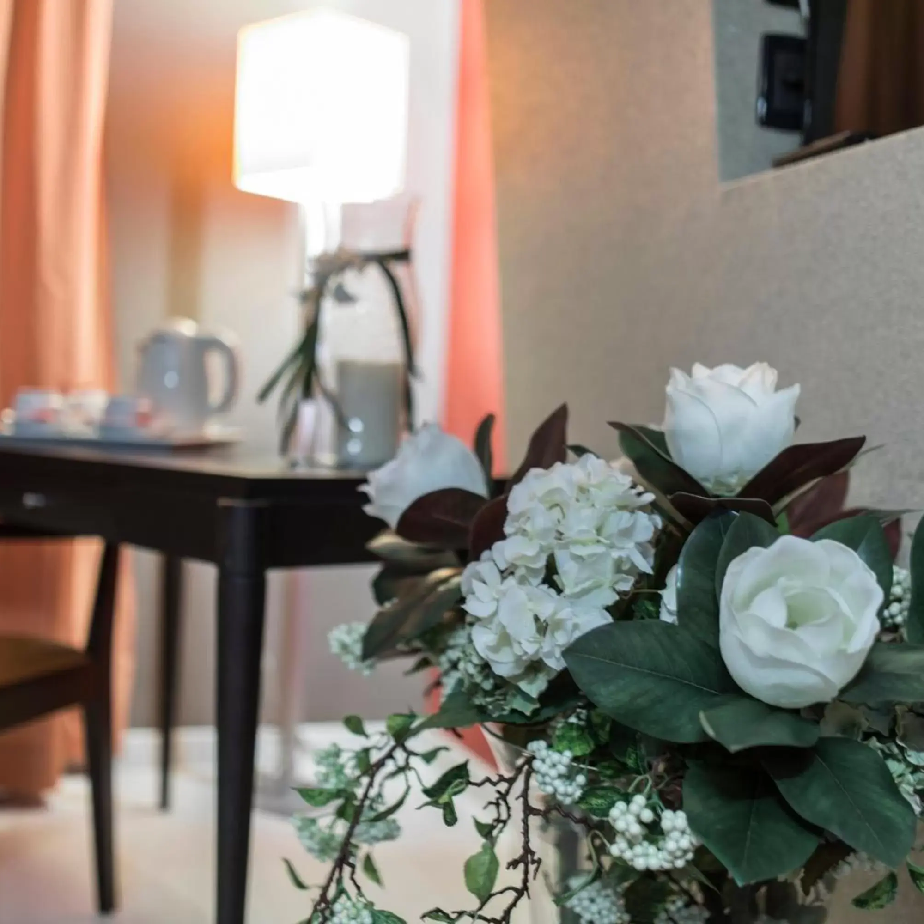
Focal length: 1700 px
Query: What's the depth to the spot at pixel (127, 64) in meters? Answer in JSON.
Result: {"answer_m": 3.59}
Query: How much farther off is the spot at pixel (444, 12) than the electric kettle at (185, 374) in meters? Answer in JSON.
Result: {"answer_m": 0.64}
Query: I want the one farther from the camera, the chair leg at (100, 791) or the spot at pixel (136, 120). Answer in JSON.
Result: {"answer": "spot at pixel (136, 120)"}
